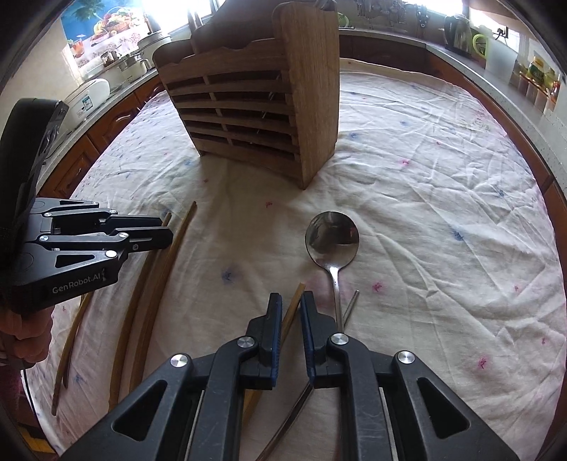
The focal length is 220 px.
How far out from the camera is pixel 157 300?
139 millimetres

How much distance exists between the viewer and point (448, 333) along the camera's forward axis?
99 millimetres

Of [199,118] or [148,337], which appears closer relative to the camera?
[148,337]

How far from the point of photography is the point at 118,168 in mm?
259

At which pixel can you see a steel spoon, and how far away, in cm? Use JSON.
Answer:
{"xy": [332, 237], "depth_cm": 13.8}

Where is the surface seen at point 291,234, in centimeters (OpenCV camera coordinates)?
(0.2, -0.6, 15.1)

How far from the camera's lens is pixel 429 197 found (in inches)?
5.89

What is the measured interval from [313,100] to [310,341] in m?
0.138

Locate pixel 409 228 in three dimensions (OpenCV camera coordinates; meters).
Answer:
(0.086, -0.011, 0.139)

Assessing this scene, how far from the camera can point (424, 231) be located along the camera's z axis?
0.446ft

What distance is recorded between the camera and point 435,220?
5.46 inches

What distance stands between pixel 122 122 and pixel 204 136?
1.089 m

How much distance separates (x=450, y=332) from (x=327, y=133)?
0.561ft

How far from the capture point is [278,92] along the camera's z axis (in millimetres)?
106

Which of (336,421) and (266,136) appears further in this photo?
(266,136)

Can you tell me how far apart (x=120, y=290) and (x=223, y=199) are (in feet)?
0.410

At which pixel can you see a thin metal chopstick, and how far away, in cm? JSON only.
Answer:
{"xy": [350, 305], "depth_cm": 12.1}

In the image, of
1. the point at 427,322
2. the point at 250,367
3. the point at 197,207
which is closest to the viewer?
the point at 250,367

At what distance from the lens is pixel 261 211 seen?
0.165 m
